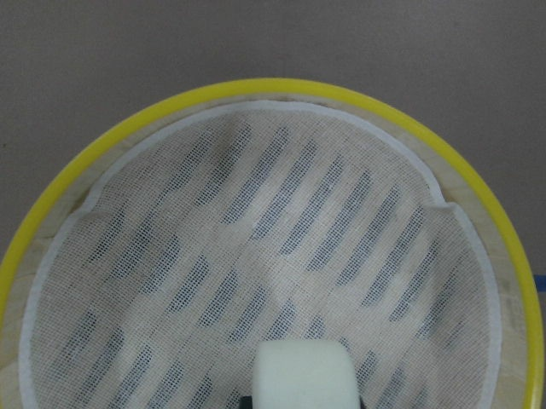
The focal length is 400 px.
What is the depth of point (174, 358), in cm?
18.6
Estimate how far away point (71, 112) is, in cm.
20.8
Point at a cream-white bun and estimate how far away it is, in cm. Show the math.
Position in the image: (304, 376)
Edges: (252, 374), (355, 374)
Apparent size = 355 - 252 = 103 px
True size ≈ 3.4 cm
Distance from the camera = focal length * true size / apparent size = 400 * 3.4 / 103 = 13.2 cm
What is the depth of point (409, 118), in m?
0.159
